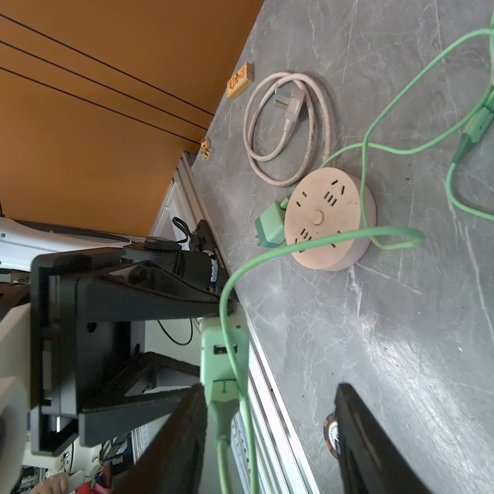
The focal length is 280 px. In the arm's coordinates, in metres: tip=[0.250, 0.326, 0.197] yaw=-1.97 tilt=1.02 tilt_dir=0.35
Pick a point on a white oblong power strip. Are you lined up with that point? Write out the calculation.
White oblong power strip: pixel (325, 210)
Spot straight below the gripper: (448, 349)
Error right in the image ≈ -0.090 m
Error up in the image ≈ 0.120 m
Image right, in the arm's axes = (cos(yaw), sin(yaw)) = (cos(-1.97), sin(-1.97)) = (-0.389, -0.921)
Image up, in the arm's axes = (-sin(yaw), cos(yaw)) = (0.921, -0.389)
Move = error right × image right + error up × image up = -0.090 × (-0.389, -0.921) + 0.120 × (0.921, -0.389) = (0.146, 0.036) m
Goal = tip + move = (0.250, 0.326) + (0.146, 0.036) = (0.396, 0.362) m
Distance to move = √(0.146² + 0.036²) = 0.150 m
Lined up (within 0.02 m)? 0.150 ≥ 0.02, so no
